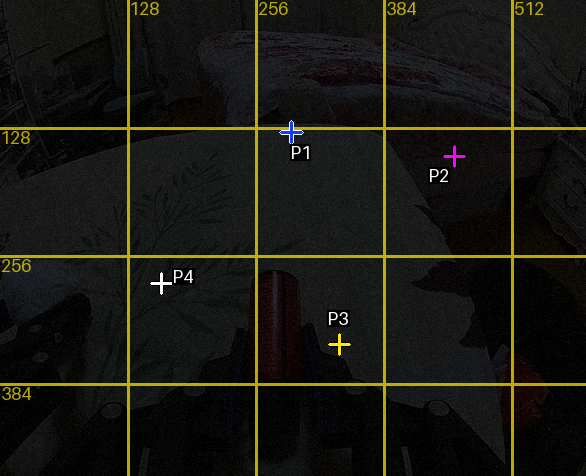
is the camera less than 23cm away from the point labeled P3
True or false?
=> true
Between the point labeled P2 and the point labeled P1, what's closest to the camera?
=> the point labeled P1
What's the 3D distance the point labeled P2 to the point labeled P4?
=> ~93.5cm
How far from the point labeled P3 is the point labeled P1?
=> ~23.8cm
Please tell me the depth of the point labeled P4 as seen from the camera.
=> ~14.6cm
